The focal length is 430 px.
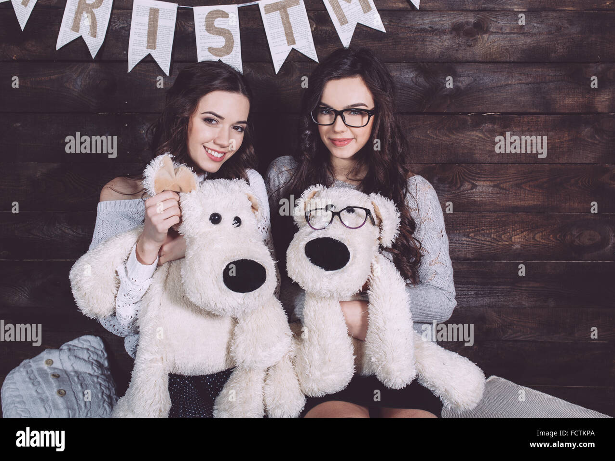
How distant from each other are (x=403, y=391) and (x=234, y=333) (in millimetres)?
418

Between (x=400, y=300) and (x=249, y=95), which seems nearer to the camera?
(x=400, y=300)

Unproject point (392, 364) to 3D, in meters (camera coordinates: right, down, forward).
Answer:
(0.17, 0.27, 0.86)

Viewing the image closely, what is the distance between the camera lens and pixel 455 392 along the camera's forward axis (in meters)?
0.91

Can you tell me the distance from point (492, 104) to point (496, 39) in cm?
20

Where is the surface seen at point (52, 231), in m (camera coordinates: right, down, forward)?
(-0.87, 0.00, 1.46)

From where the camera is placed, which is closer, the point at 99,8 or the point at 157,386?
the point at 157,386

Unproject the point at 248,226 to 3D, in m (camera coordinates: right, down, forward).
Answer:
(-0.12, -0.01, 0.84)

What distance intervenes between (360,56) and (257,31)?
0.41 meters

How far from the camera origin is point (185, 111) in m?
1.14

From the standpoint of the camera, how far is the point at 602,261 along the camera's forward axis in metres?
1.48

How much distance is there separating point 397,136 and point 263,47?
545mm

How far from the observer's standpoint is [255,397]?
865mm

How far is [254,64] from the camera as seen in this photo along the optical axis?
1393mm

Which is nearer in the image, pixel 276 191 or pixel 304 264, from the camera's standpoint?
pixel 304 264

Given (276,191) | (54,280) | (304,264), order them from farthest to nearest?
(54,280)
(276,191)
(304,264)

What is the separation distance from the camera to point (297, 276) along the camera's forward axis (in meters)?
0.82

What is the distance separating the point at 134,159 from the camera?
1.43 metres

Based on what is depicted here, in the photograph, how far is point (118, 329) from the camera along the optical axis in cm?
100

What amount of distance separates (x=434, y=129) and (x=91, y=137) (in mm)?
1135

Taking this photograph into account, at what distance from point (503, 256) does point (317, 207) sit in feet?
2.96

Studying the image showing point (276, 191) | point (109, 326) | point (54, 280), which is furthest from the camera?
point (54, 280)

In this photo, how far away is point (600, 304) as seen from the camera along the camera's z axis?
1.50 meters
